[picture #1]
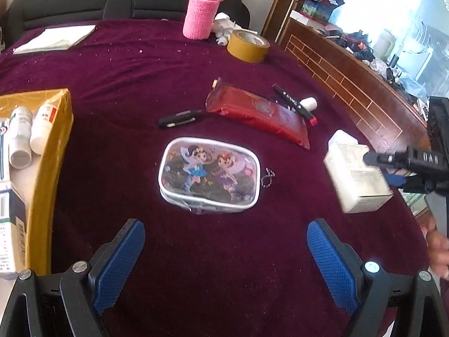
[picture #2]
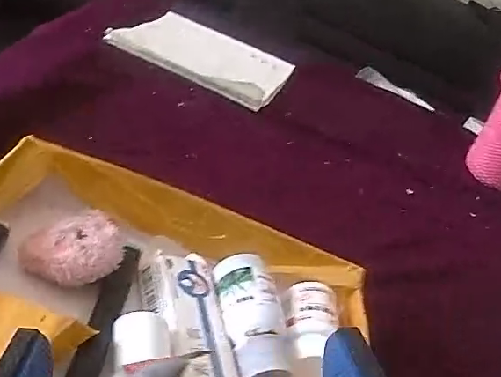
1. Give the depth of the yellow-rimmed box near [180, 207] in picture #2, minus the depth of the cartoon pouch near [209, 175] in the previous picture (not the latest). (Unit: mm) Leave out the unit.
119
